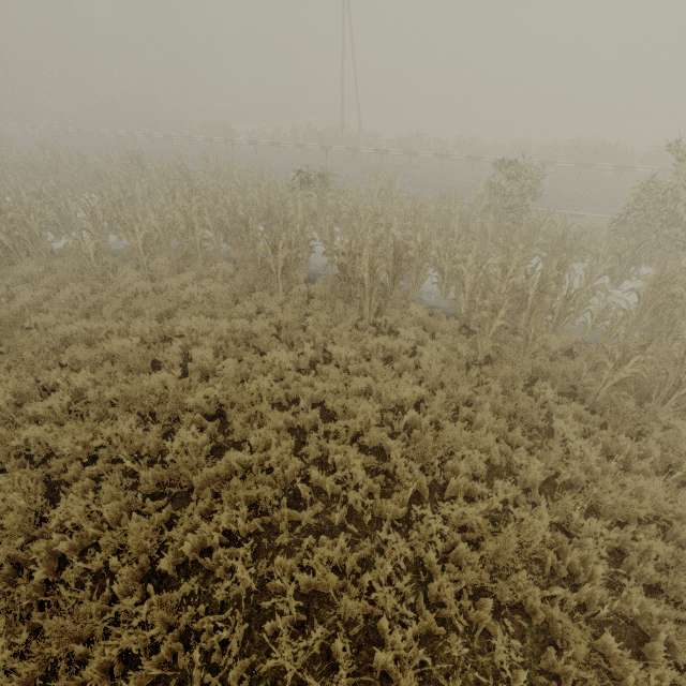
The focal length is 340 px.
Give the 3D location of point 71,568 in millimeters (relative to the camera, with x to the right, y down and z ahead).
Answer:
(-3358, 2788, 4238)

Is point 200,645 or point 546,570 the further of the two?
point 546,570

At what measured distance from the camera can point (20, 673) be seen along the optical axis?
3359 millimetres

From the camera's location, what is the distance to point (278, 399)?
20.9 ft

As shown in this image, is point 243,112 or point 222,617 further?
point 243,112

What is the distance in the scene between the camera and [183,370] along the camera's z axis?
7121 millimetres

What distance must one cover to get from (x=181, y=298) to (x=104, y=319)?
5.72ft

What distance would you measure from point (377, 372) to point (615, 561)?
13.8ft

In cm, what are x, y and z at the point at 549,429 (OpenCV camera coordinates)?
(360, 151, 599)

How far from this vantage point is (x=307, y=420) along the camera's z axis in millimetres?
5809

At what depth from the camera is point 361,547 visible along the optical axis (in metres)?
4.46

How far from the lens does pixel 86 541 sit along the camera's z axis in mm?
4406

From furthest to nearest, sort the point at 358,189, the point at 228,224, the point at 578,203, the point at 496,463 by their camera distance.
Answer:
the point at 578,203
the point at 358,189
the point at 228,224
the point at 496,463

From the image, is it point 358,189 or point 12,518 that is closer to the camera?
point 12,518

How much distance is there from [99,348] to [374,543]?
6760 millimetres

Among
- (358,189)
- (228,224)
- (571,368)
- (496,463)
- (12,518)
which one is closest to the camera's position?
(12,518)

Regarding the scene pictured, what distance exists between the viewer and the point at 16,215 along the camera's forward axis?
34.3 ft
